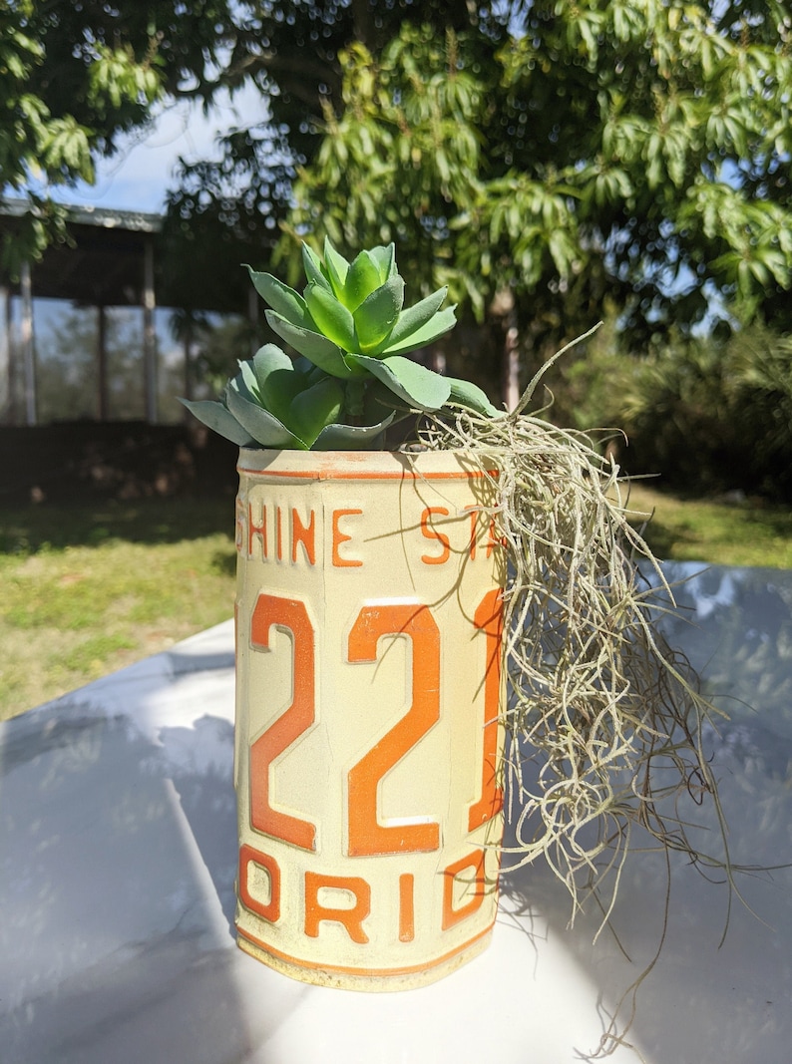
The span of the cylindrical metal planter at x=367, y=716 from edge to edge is 7.4 centimetres.
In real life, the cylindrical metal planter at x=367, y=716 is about 15.5 centimetres long.
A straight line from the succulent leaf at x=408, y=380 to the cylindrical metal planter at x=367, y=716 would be 9.6 centimetres long.
